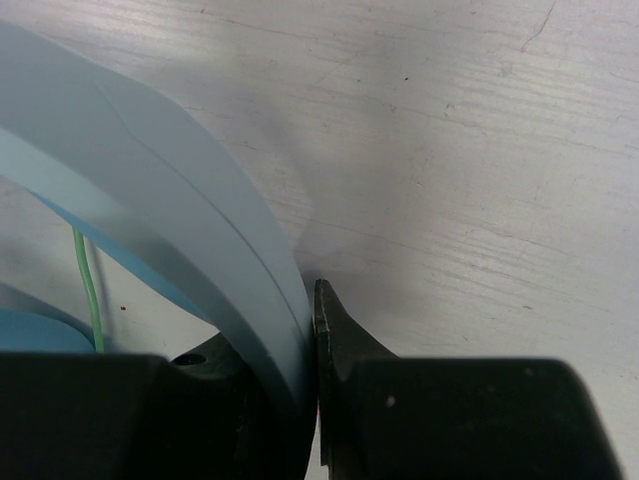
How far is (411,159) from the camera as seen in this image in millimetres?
126

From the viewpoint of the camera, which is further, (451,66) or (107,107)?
(451,66)

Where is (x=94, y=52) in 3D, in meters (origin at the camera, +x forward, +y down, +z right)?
(0.132, -0.066, -0.077)

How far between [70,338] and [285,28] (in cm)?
16.4

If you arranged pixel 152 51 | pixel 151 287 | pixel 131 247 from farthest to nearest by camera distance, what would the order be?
pixel 151 287 > pixel 152 51 > pixel 131 247

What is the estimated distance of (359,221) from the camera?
0.138 meters

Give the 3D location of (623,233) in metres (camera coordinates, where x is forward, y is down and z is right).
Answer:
(0.122, -0.004, 0.096)

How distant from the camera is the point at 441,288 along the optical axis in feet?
0.464

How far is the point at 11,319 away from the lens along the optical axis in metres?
0.174

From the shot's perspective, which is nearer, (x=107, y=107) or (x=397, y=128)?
(x=107, y=107)

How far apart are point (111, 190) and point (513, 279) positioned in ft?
0.416

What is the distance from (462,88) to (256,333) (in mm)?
94

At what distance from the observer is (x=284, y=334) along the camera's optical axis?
3.20 inches

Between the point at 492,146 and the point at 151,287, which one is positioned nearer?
the point at 492,146

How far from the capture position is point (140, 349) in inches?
7.27

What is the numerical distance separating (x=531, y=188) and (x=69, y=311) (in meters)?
0.201

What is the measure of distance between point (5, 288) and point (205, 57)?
0.499ft

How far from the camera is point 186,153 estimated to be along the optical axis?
71 millimetres

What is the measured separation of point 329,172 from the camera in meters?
0.133

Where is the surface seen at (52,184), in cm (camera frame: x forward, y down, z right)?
(5.4, -0.9, -3.7)

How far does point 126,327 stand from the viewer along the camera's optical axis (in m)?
0.180

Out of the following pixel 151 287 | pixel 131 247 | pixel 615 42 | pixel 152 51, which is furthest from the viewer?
pixel 151 287

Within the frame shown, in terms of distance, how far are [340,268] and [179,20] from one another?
98mm
